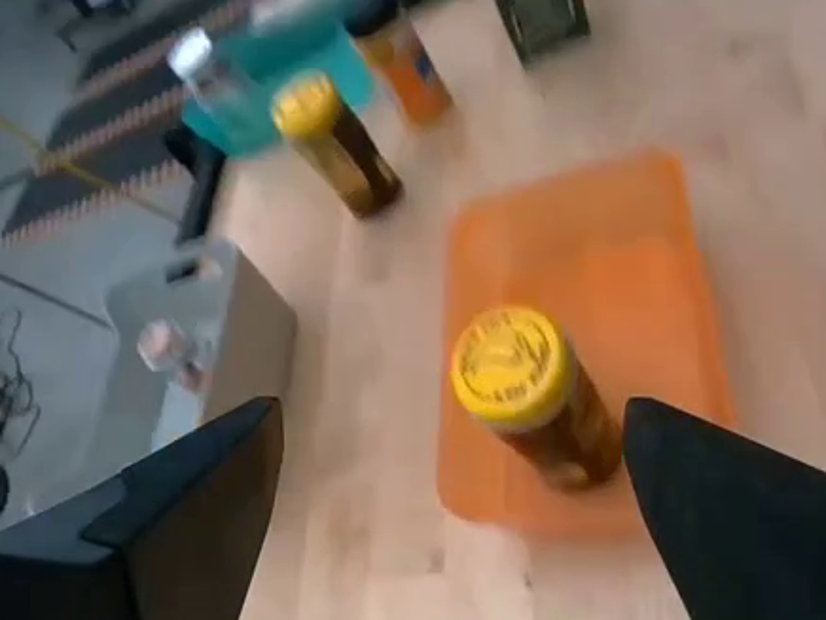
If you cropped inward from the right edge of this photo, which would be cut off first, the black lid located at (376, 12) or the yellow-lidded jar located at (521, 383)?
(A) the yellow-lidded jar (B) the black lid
A
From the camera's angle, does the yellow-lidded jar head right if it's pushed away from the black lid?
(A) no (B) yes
B
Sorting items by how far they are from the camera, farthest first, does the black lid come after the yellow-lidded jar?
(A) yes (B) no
B
